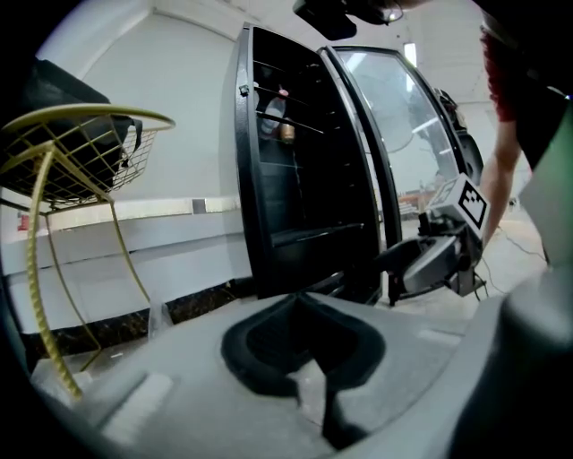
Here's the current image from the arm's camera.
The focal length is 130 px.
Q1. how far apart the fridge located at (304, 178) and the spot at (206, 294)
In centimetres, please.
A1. I get 64.9 cm.

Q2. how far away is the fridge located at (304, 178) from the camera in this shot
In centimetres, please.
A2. The camera is 57.9 cm from the fridge located at (304, 178).

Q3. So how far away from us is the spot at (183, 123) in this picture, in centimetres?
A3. Its depth is about 55.4 cm.

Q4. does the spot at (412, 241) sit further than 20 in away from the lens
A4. no

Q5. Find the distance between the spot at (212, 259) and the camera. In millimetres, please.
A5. That's 512 mm.

